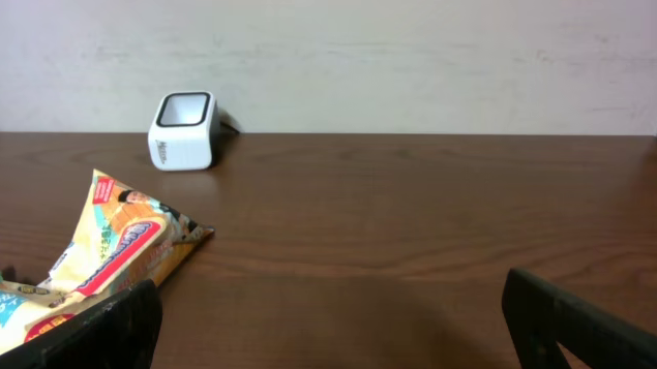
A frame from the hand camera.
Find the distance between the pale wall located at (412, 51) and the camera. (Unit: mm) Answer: About 526 millimeters.
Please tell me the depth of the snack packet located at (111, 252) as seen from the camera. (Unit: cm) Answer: About 28.4 centimeters.
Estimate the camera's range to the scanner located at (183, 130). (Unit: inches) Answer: About 18.3 inches.
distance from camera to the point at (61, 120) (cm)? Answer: About 62.0 centimeters.
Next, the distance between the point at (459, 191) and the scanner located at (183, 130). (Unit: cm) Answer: About 38.3 centimeters.
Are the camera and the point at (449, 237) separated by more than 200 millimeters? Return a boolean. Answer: True
